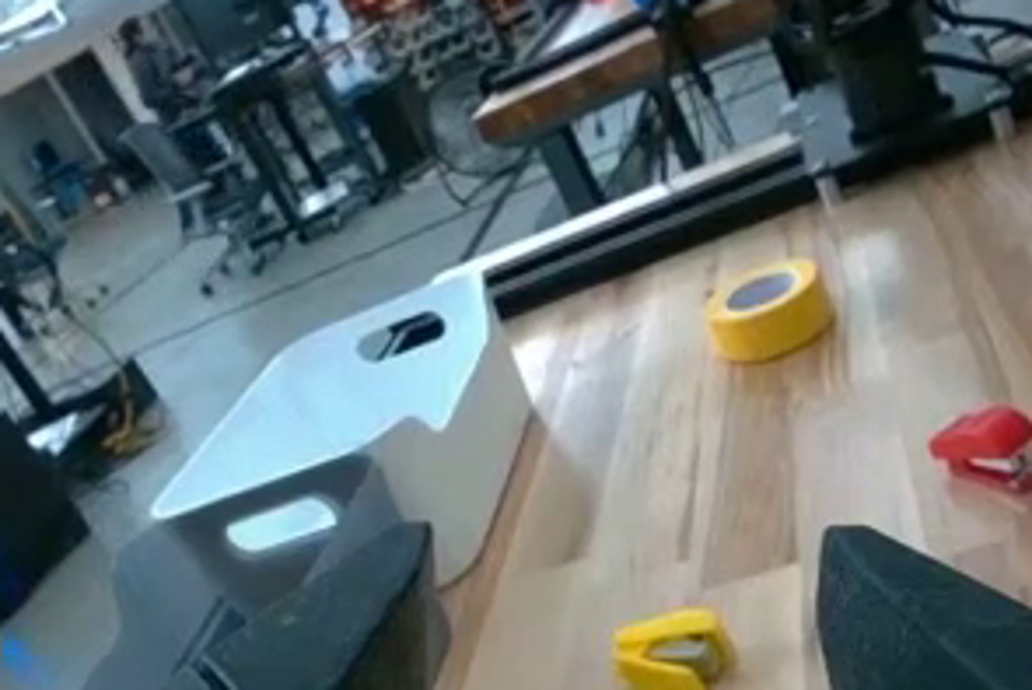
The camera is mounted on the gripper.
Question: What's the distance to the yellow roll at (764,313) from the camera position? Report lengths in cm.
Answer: 56

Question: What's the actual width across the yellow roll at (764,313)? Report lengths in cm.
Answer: 6

